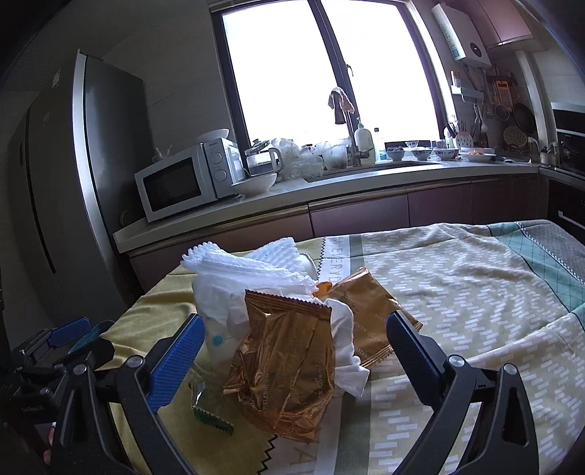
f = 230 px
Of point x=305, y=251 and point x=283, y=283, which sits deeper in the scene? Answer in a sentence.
That's point x=305, y=251.

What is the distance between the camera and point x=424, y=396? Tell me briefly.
Maybe 0.062 m.

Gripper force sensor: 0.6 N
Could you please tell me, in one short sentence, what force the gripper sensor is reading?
The gripper force sensor reads 0.6 N.

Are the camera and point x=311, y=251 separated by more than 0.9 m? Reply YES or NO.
NO

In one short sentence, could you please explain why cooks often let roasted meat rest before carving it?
Resting helps the meat hold on to its juices when it is cut.

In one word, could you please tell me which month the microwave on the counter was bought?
Unknown

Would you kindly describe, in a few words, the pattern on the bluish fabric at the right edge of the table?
A criss-cross grid of lines

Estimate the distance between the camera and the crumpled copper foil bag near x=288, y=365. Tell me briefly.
Looks like 0.136 m.

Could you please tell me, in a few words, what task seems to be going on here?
Picking up bags from a table

